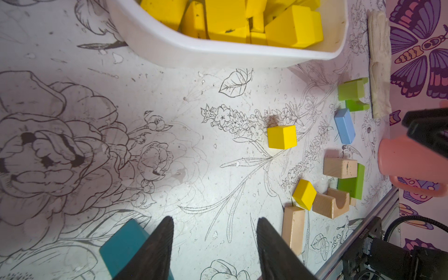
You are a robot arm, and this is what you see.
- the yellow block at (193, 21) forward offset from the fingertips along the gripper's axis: 8.4 cm.
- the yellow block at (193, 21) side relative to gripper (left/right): Left.
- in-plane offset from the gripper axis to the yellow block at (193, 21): 1.7 cm left; 10.8 cm up.
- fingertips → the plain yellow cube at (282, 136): 13.4 cm.
